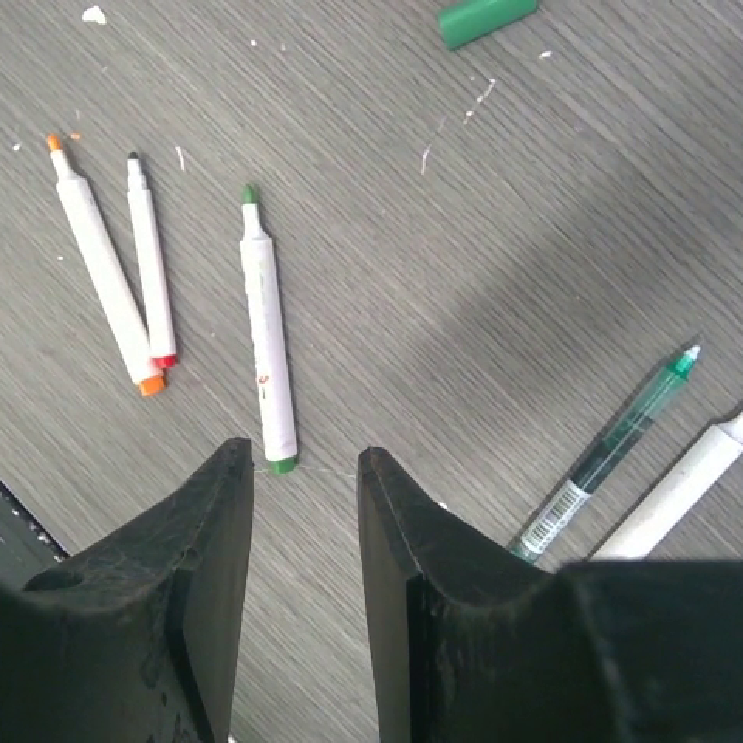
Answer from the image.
lateral correction for the green-ended pen at column 653, row 398: right
the white pen at column 75, row 189 from gripper fingertips (m): 0.179
forward reach from the jaw tips to the green-ended pen at column 653, row 398 (m): 0.058
